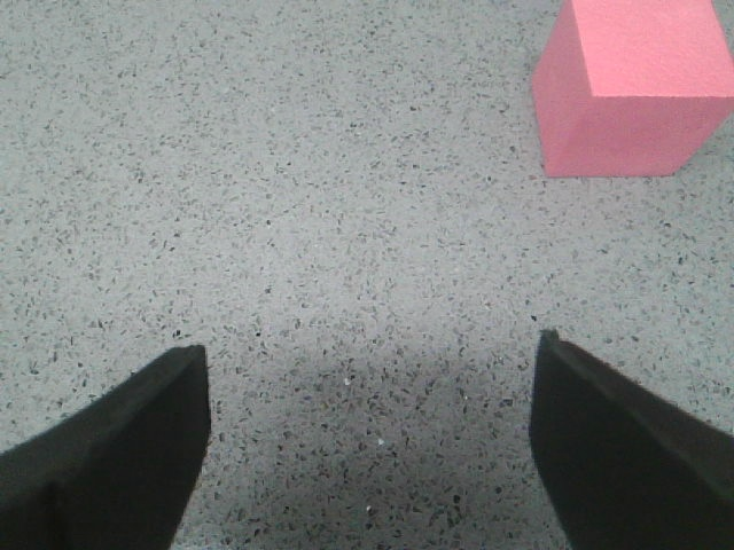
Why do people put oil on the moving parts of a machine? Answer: Oil reduces friction and wear between parts that rub together.
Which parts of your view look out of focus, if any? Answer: The dark shapes in the two lower corners are blurry, while the rest is fairly sharp.
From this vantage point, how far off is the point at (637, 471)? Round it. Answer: 8 centimeters
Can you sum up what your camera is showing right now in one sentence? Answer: A pink block sits near the top right of a speckled grey surface, with two dark, blurry gripper fingers at the lower left and lower right.
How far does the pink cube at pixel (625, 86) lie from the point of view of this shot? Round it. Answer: 22 centimeters
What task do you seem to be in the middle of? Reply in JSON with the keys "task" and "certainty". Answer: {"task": "possibly approaching a block to pick it up, or moving away after placing it", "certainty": "low"}
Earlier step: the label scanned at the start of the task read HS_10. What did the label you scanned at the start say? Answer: HS_10
